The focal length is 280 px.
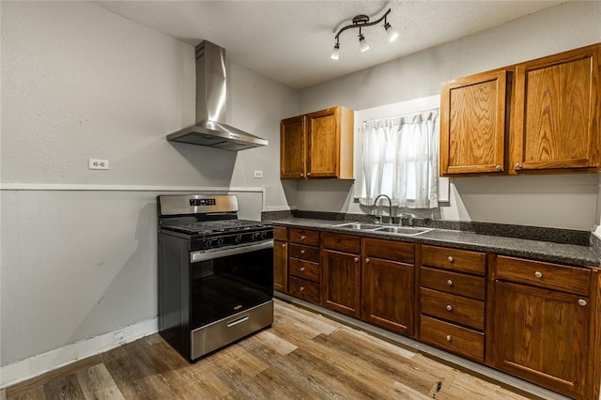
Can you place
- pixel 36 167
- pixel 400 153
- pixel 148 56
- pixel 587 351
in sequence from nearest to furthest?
1. pixel 587 351
2. pixel 36 167
3. pixel 148 56
4. pixel 400 153

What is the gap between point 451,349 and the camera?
6.75 ft

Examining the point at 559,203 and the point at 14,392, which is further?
the point at 559,203

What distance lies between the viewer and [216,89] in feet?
9.20

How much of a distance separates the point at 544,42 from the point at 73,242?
3927 millimetres

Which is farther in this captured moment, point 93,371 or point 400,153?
point 400,153

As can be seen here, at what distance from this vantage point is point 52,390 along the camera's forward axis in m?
1.77

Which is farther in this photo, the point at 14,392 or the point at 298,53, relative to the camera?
the point at 298,53

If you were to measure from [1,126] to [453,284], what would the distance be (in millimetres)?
3272

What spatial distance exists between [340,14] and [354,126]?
1299 millimetres

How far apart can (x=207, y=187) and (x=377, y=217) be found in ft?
6.21

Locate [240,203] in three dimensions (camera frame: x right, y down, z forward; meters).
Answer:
(-0.70, 0.04, 3.29)

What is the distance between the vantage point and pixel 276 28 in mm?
2471

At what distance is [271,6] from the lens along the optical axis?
217 cm

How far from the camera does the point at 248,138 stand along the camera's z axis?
2.67 meters

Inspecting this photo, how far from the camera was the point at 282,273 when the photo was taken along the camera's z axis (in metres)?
3.23

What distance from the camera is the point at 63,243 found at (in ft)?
6.69

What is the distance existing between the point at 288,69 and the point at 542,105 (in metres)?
2.48

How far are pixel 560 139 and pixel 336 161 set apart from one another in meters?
1.88

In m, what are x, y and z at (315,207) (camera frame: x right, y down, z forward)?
(0.20, 0.11, 3.81)

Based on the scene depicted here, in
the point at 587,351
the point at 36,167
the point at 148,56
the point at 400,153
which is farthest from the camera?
the point at 400,153

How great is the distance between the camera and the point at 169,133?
2.64 meters

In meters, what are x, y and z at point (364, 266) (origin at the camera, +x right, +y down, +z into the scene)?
(0.58, 0.60, 2.53)
